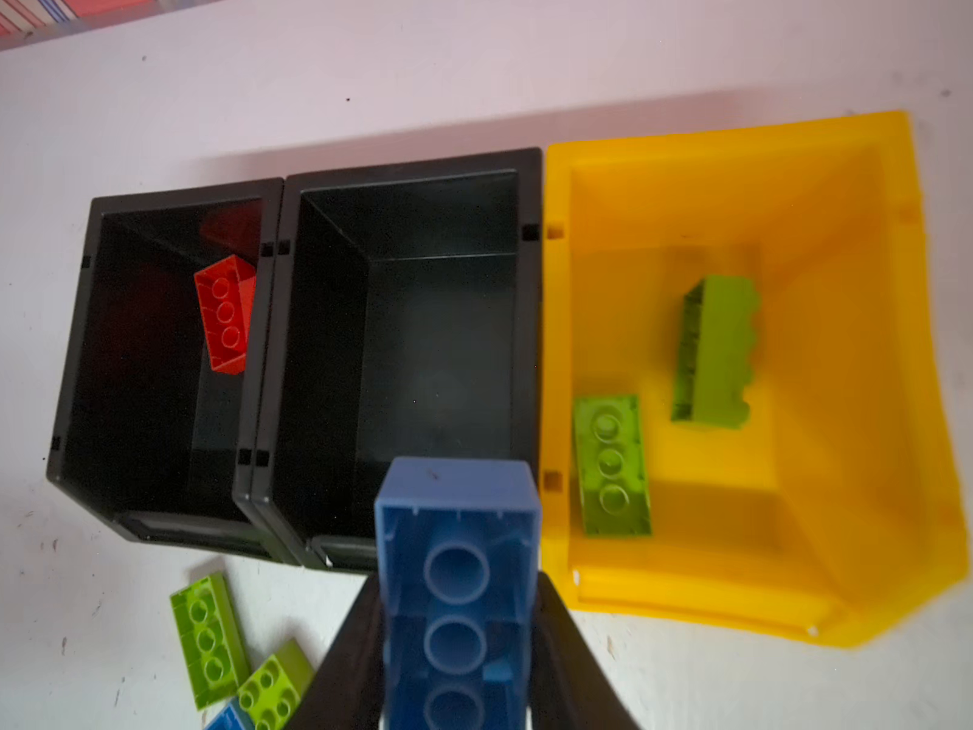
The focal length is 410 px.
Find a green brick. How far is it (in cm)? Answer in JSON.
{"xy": [712, 376], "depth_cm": 17.9}
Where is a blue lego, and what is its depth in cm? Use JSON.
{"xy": [457, 510], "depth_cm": 7.8}
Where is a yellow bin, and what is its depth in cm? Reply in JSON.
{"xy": [809, 525], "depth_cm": 17.0}
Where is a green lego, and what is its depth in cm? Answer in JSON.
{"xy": [607, 424], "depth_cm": 20.5}
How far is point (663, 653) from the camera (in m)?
0.199
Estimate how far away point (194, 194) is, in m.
0.208
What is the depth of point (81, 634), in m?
0.282
